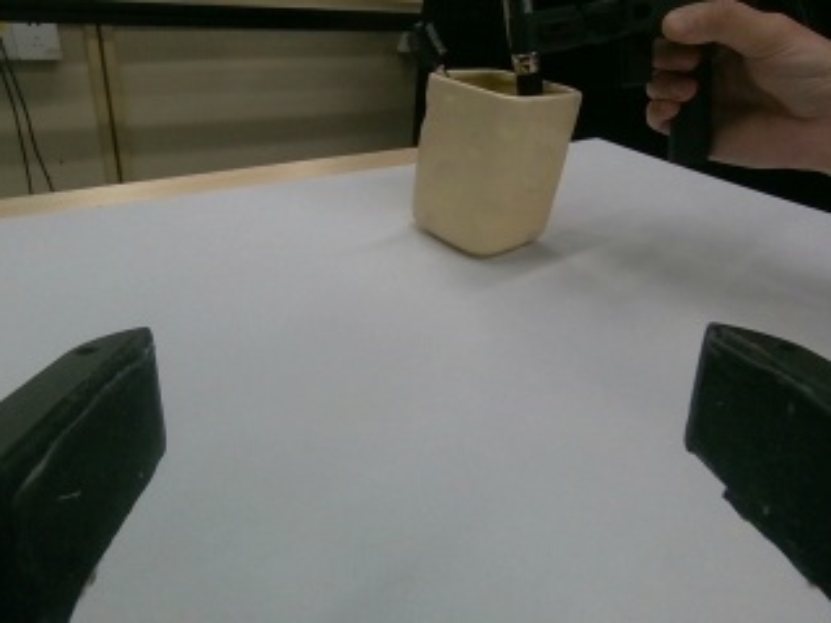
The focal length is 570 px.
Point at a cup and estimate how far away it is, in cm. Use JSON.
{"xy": [497, 136], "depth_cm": 34.2}
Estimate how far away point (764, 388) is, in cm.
7.8
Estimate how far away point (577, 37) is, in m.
0.343
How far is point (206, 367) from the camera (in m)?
0.266
